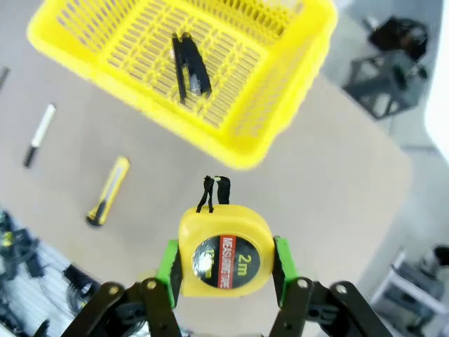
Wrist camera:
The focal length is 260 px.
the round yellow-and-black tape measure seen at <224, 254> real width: 5 cm
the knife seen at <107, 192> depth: 43 cm
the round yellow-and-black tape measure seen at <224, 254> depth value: 13 cm
